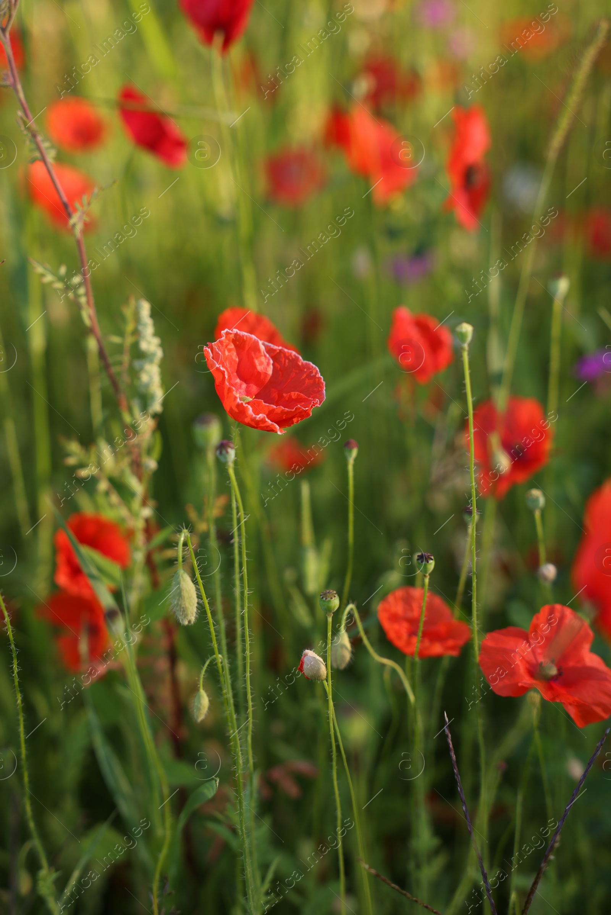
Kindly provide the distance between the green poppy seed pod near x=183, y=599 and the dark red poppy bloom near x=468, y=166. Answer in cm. 34.2 cm
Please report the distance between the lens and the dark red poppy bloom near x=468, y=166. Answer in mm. 561 mm
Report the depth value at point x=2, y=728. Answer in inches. 20.2 in
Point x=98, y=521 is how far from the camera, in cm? 45.6 cm
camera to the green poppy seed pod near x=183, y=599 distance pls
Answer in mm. 337 mm
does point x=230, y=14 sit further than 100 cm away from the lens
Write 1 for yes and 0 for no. 0
